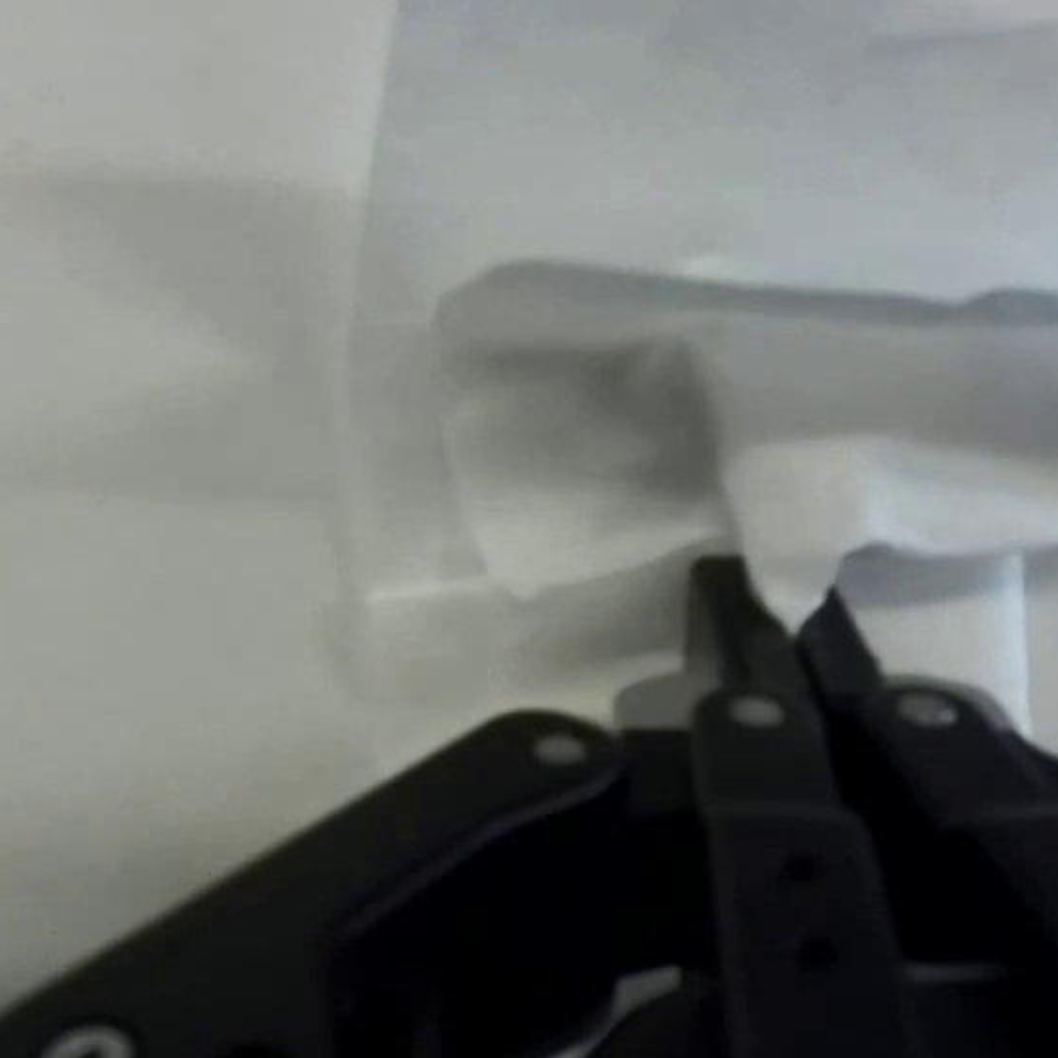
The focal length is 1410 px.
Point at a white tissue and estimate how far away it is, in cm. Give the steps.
Location: (859, 267)
Opposite edges: (953, 557), (982, 15)
Size in the image = √((982 - 953)² + (557 - 15)²) = 543 px
Actual size ≈ 6.1 cm
Depth = focal length × actual size / size in the image = 1410 × 6.1 / 543 = 15.8 cm
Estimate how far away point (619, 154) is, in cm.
15.5
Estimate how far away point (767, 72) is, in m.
0.154
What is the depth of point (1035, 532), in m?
0.169
